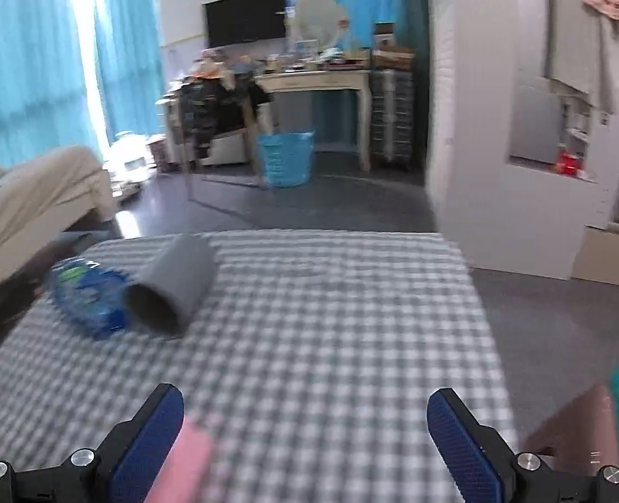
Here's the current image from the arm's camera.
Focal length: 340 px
depth to the checked table @ <335, 344> (millimeters) ... 293
the surface at <429, 188> observed depth (millimeters) ... 1814
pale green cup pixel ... not visible
